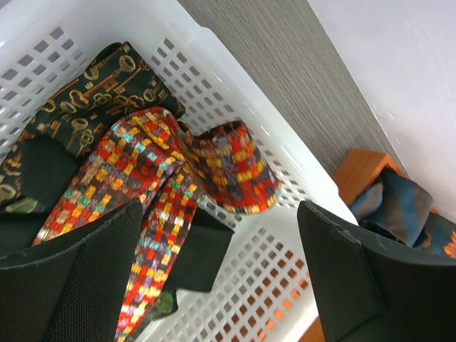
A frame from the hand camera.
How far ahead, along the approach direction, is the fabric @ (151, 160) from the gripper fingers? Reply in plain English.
2.6 inches along the approach axis.
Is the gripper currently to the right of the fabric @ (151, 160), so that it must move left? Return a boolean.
True
